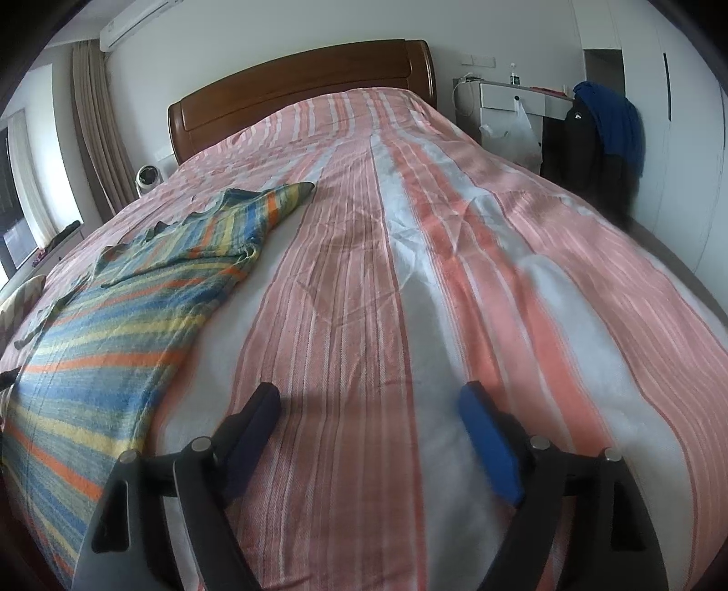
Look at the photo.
Would you say the brown wooden headboard at (x=300, y=77) lies more than 0.7 m from where the camera is?
(1) Yes (2) No
1
Would you say the spot at pixel (x=523, y=270) lies more than 0.3 m from where the camera is?
(1) Yes (2) No
2
Would you say the spot at pixel (x=557, y=371) lies more than 0.23 m from where the camera is?
(1) No (2) Yes
1
Would you say the spot at pixel (x=414, y=485) lies more than 0.17 m from where the camera is?
(1) Yes (2) No
2
